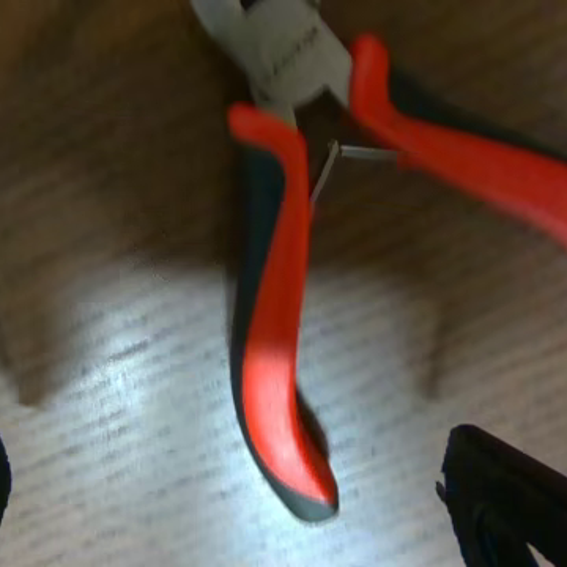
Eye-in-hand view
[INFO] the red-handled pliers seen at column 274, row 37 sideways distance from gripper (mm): right: 8
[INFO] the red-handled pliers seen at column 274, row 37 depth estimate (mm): 72
